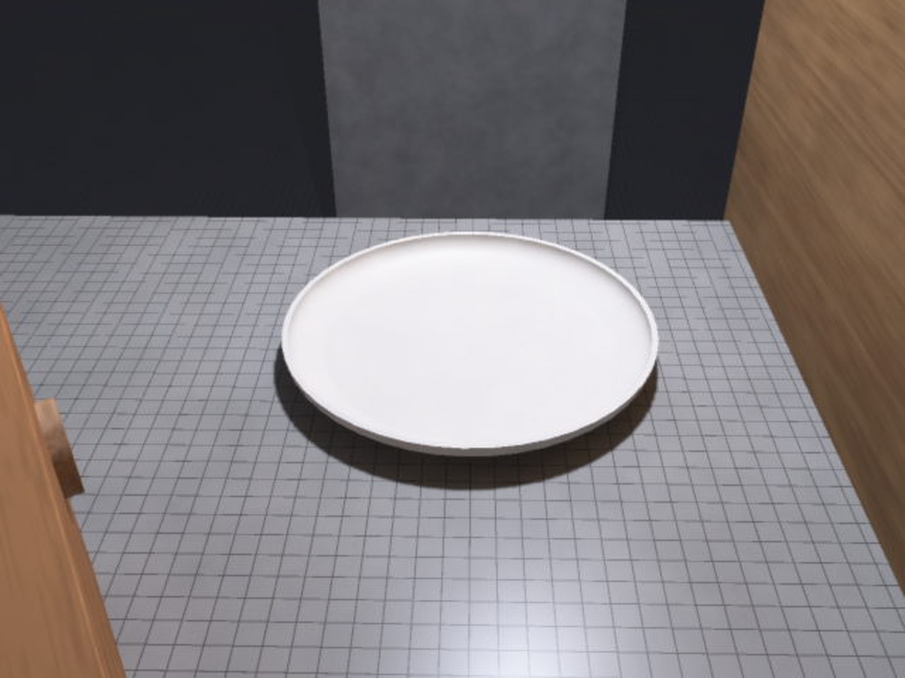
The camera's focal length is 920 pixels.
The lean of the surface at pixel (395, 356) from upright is 90°.
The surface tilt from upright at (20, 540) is 90°.
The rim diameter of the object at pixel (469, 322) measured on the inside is 7 inches.
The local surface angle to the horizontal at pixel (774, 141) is 90°.
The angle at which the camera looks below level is 36°.
